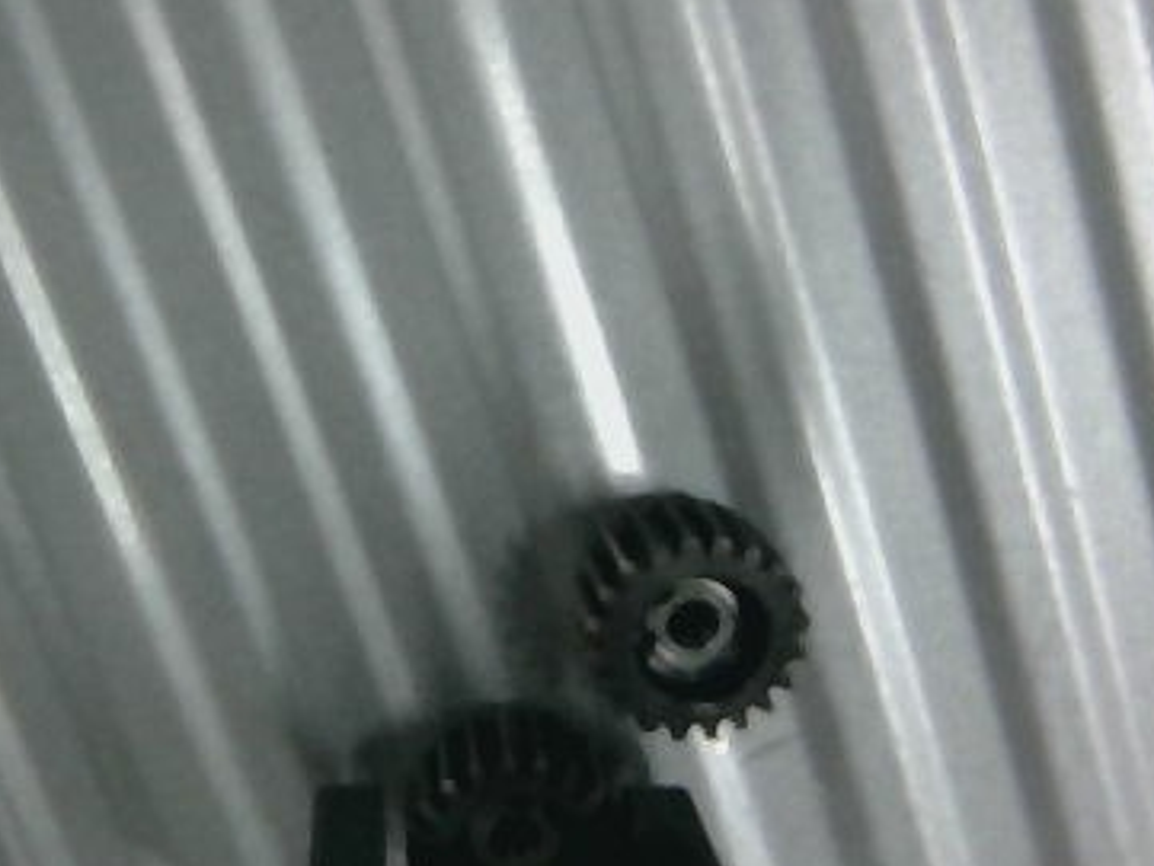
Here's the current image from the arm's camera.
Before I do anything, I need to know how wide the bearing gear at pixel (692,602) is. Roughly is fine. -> It measures about 2 cm.
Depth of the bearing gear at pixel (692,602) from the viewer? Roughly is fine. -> Looks like 14 cm.
